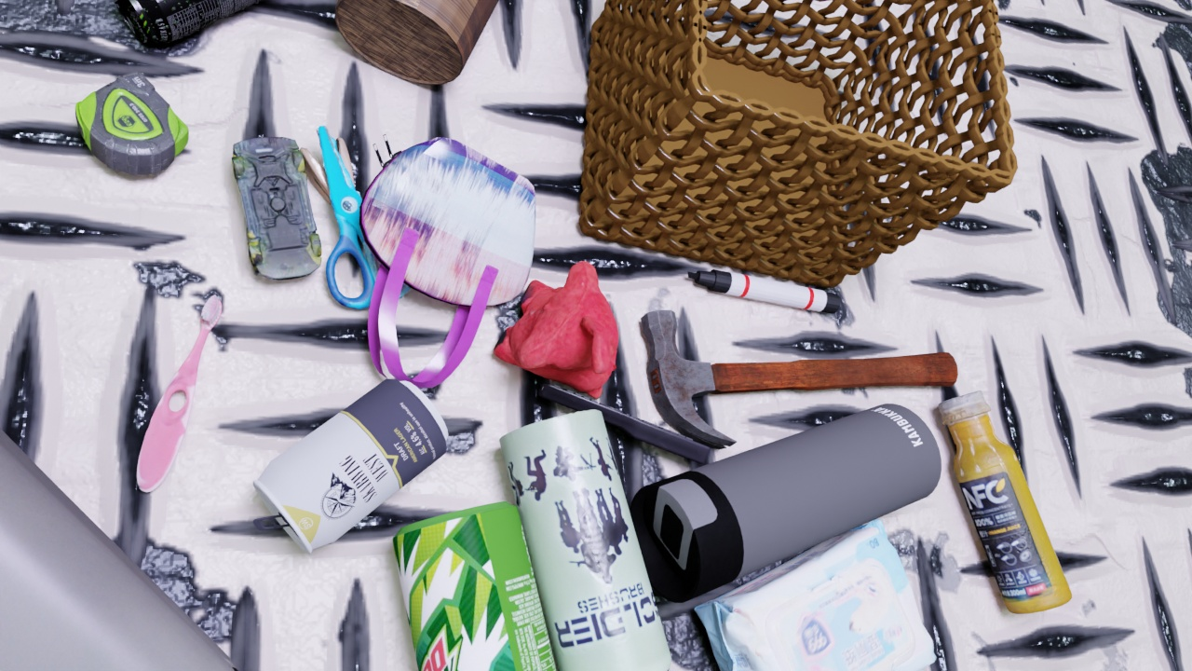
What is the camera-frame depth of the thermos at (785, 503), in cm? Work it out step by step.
Opposite edges: (641, 551), (939, 448)
Physical size parallel to the image plane: about 23.6 cm
Size in pixels = sqrt((939 - 641)^2 + (551 - 448)^2) = 315 px
Focal length: about 850 px
Distance = focal length * physical size / size in pixels = 850 * 23.6 / 315 = 63.7 cm
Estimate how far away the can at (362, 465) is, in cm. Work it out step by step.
Opposite edges: (282, 517), (430, 401)
Physical size parallel to the image plane: about 12.1 cm
Size in pixels = sqrt((430 - 282)^2 + (517 - 401)^2) = 188 px
Distance = focal length * physical size / size in pixels = 850 * 12.1 / 188 = 54.7 cm
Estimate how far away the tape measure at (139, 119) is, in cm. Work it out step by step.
Opposite edges: (97, 90), (164, 170)
Physical size parallel to the image plane: about 7.1 cm
Size in pixels = sqrt((164 - 97)^2 + (170 - 90)^2) = 104 px
Distance = focal length * physical size / size in pixels = 850 * 7.1 / 104 = 58.0 cm
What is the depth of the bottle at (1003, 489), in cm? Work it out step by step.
Opposite edges: (957, 397), (1042, 611)
Physical size parallel to the image plane: about 20.0 cm
Size in pixels = sqrt((1042 - 957)^2 + (611 - 397)^2) = 230 px
Distance = focal length * physical size / size in pixels = 850 * 20.0 / 230 = 73.9 cm
